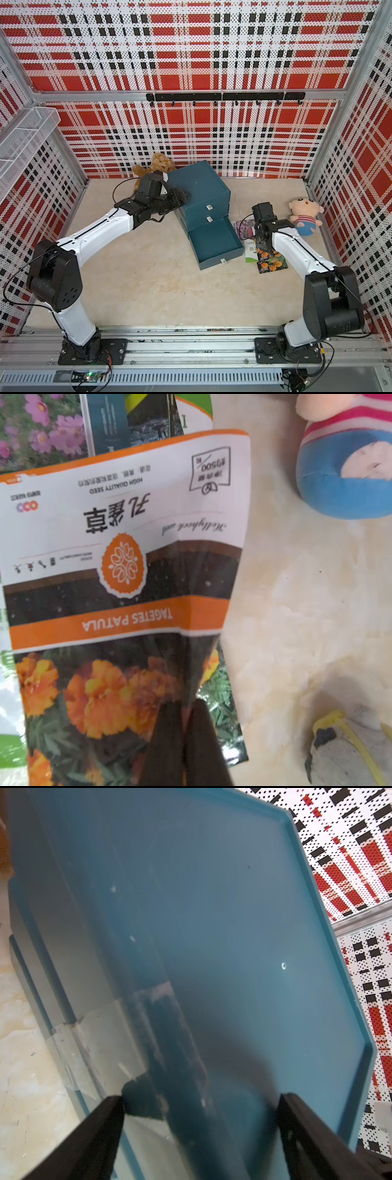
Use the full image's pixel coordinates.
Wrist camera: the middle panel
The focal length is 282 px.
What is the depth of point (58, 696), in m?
0.110
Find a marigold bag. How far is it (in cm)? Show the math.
Pixel: (120, 594)
Endpoints: (11, 646), (225, 615)
Size in the image = √((225 - 11)² + (646 - 615)²) = 216 px
True size ≈ 8.6 cm
Depth = focal length × true size / size in the image = 282 × 8.6 / 216 = 11.2 cm
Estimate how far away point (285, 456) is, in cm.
22.3
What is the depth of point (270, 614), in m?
0.215
